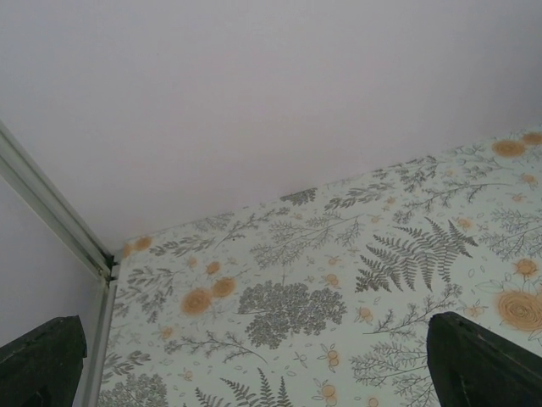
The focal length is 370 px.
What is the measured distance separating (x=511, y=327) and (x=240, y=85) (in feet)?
1.290

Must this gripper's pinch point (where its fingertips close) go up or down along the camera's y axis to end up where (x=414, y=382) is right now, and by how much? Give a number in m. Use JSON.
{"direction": "down", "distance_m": 0.138}

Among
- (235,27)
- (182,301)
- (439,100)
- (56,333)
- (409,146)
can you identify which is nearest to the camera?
(56,333)

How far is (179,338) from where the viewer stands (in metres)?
0.445

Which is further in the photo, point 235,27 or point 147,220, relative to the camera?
point 147,220

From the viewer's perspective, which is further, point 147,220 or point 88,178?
point 147,220

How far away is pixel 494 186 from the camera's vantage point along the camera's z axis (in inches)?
20.06

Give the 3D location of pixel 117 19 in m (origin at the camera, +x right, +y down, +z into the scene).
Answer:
(-0.164, -0.195, 0.377)

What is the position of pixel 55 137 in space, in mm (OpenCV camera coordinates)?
(-277, -84, 451)

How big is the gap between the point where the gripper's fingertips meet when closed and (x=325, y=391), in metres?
0.321

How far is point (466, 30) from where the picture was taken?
1.504 feet

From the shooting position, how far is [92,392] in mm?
419

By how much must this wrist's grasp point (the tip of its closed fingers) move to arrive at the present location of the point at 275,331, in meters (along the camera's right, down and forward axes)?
(0.009, 0.114, 0.331)

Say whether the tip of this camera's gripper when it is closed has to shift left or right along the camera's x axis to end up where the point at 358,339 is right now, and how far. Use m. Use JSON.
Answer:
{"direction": "right", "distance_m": 0.098}

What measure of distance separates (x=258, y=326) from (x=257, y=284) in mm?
60

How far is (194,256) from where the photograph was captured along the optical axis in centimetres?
53.5

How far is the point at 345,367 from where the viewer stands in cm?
38.3

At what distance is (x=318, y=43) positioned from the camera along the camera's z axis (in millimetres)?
435

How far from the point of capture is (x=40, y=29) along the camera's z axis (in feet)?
1.208

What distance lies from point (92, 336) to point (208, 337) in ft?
0.586

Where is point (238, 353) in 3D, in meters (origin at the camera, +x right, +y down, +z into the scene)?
(-0.038, 0.170, 0.416)

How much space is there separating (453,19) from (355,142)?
0.187m

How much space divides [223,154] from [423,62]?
285 mm

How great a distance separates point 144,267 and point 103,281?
89 millimetres

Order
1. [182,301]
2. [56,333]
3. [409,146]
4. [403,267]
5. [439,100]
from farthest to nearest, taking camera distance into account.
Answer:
[409,146] → [439,100] → [182,301] → [403,267] → [56,333]

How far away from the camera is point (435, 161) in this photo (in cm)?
56.6

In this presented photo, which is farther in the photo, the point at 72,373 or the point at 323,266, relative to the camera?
the point at 323,266
